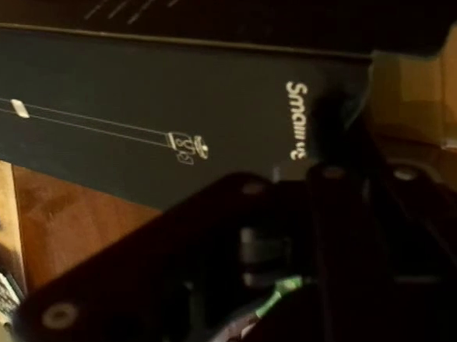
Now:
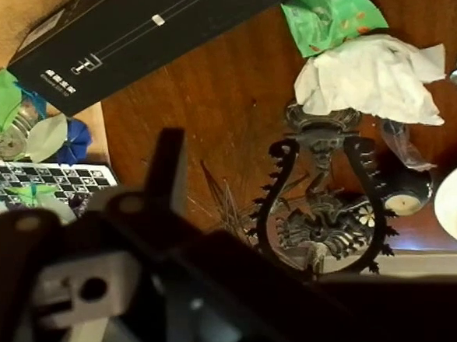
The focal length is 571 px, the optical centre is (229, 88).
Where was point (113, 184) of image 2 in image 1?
[11, 295]
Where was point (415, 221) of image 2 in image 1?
out of view
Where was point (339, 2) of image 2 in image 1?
hidden
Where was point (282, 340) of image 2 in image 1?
on the gripper
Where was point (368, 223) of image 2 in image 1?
out of view
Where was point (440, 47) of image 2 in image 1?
out of view
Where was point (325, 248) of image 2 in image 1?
out of view
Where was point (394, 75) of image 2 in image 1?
out of view
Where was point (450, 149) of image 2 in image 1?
out of view
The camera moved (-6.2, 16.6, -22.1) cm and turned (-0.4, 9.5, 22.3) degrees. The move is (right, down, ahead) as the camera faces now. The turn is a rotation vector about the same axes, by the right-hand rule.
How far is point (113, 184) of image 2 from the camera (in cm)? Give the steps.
Same point in image 1: (11, 295)
Lens distortion: small
With the camera's turn undone = (11, 295) rotated by (0.4, -9.5, -22.3) degrees = (2, 395)
Disparity in y = 395 - 184 = 211 px
Pixels from centre = 395 - 88 = 307 px
Depth = (focal length × move down - pixels from centre × move ahead) / disparity = (571 × 16.6 - 307 × (-22.1)) / 211 = (9478.6 - (-6784.7)) / 211 = 16263.3 / 211 = 77.1 cm
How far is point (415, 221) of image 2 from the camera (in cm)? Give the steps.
Same point in image 1: out of view, so can't triangulate
Depth ≈ 76.5 cm
